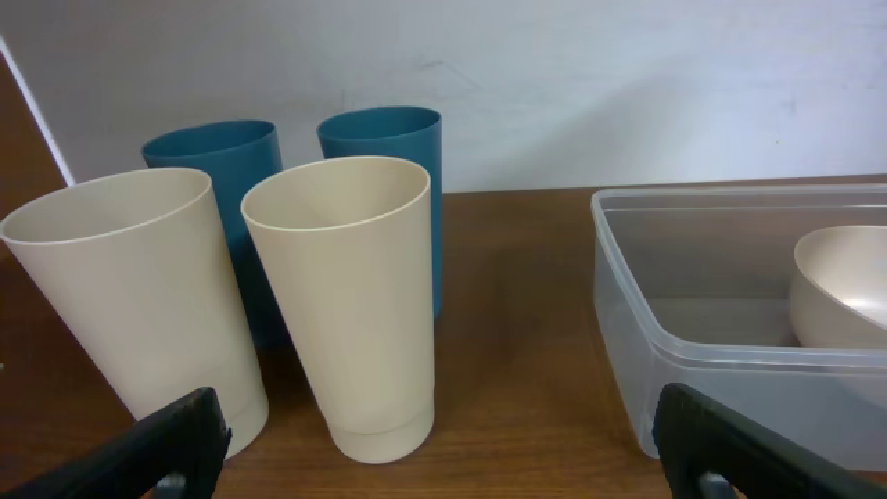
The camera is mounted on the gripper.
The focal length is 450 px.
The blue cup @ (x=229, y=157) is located 250 mm from the end effector's fingertips.
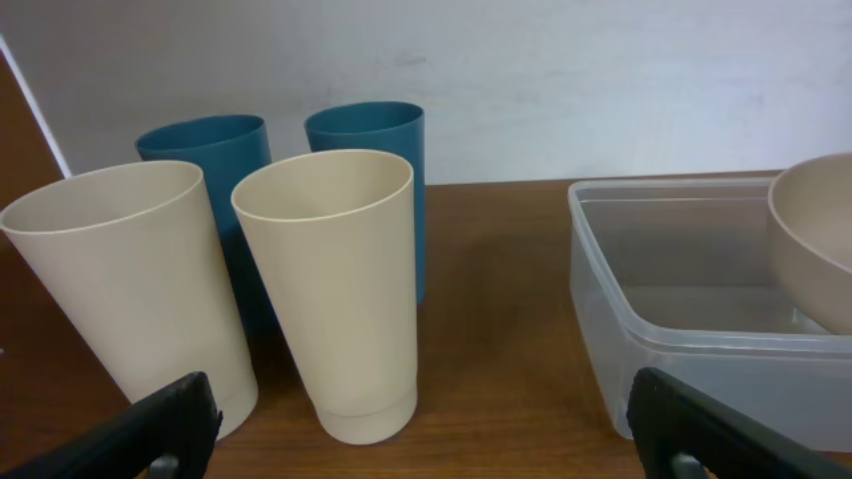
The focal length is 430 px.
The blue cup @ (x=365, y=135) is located 218 mm from the end effector's fingertips.
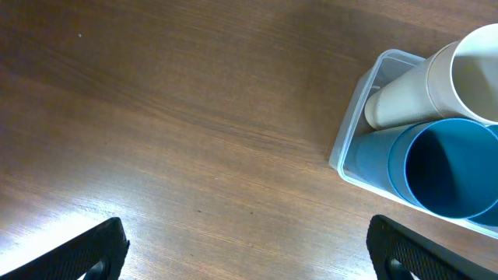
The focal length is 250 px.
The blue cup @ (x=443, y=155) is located 290 mm from the end effector's fingertips.
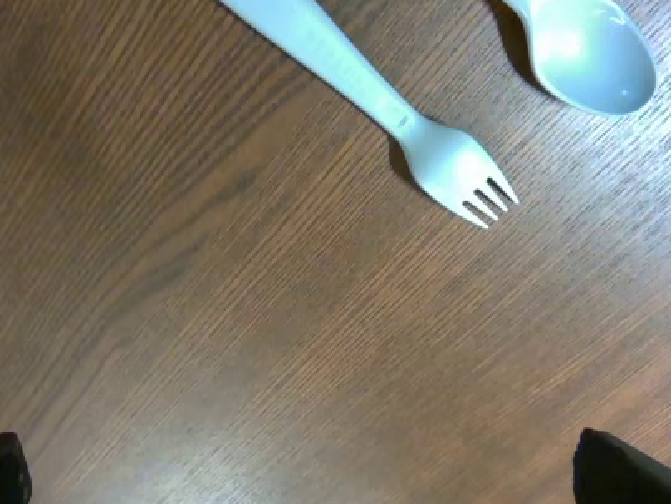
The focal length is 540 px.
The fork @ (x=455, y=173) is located 144 mm from the end effector's fingertips.
